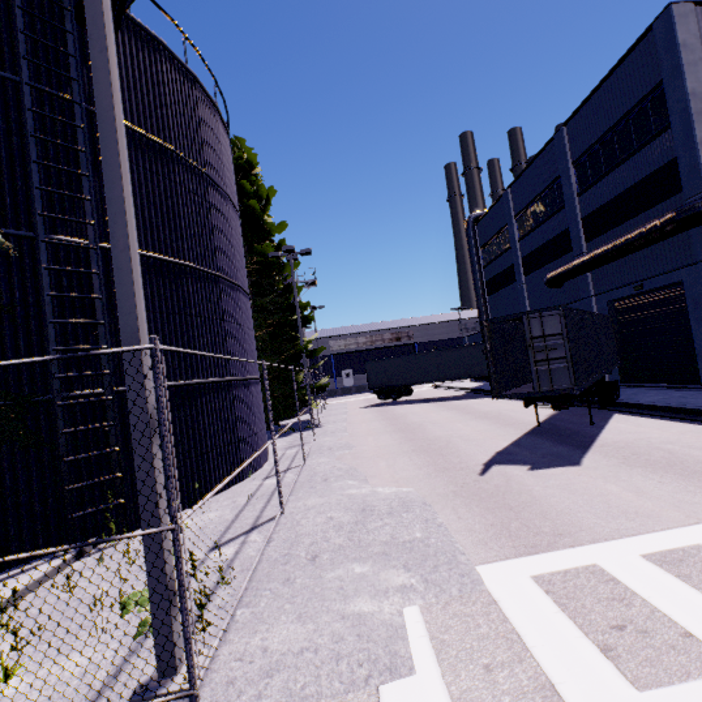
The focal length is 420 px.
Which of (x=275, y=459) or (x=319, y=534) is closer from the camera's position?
(x=319, y=534)

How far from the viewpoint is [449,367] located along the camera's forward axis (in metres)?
30.3

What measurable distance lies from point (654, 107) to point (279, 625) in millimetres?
23046

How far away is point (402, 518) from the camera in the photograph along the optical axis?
285 inches

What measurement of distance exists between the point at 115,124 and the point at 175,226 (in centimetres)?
730

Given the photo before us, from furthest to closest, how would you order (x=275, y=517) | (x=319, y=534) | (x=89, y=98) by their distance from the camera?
(x=89, y=98), (x=275, y=517), (x=319, y=534)

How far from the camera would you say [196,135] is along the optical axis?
496 inches

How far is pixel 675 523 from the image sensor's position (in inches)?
220

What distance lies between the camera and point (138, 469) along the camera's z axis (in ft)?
13.2

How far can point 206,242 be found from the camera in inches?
484

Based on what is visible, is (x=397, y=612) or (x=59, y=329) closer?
(x=397, y=612)

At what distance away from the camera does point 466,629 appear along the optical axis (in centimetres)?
415

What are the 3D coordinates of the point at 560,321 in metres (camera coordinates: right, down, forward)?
(5.65, -0.78, 10.91)

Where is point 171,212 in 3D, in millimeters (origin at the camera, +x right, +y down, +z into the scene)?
(-4586, -3569, 11045)

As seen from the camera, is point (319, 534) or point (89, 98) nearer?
point (319, 534)

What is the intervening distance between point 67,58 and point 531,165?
88.0 feet

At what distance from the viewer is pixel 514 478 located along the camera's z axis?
884cm

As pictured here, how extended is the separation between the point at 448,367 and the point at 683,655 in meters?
27.5

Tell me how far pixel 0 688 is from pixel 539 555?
6.07 meters

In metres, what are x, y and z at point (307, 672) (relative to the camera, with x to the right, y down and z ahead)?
(-0.39, 2.93, 3.83)

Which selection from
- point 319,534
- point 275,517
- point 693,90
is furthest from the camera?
point 693,90

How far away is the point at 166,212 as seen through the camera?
35.7 ft

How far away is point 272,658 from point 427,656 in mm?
1488
